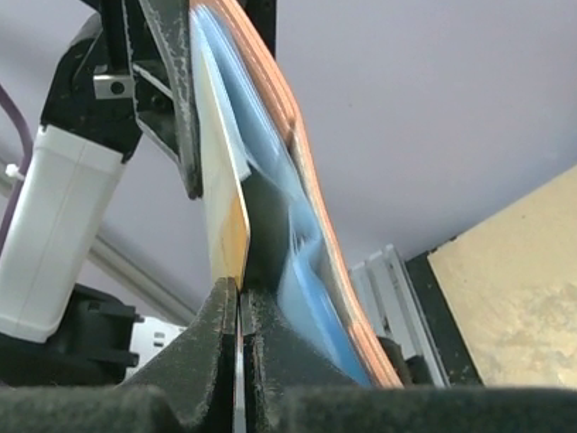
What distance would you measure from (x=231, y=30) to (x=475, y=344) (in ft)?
1.884

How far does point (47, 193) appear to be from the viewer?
342 mm

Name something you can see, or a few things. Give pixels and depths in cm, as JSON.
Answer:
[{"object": "wallet", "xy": [282, 108], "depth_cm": 12.1}]

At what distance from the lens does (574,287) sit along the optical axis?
59.3 centimetres

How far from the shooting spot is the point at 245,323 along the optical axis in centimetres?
11.0

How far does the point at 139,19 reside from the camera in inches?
8.43

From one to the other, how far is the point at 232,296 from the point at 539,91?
2.129 ft

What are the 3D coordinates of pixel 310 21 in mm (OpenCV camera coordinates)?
(23, -211, 611)

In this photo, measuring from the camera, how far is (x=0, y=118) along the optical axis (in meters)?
0.643

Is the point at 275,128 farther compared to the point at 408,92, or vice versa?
the point at 408,92

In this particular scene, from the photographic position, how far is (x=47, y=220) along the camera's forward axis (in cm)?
35.4

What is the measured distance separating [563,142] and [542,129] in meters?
0.035

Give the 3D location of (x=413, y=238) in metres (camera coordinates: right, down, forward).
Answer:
(0.175, 0.031, 0.798)

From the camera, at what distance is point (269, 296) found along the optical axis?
0.124 meters

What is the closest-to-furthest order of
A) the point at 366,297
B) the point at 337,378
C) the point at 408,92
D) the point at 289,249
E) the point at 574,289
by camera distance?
the point at 337,378 < the point at 289,249 < the point at 574,289 < the point at 408,92 < the point at 366,297

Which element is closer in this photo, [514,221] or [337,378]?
[337,378]

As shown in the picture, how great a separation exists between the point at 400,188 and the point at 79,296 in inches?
17.66

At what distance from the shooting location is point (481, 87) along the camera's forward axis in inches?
26.23
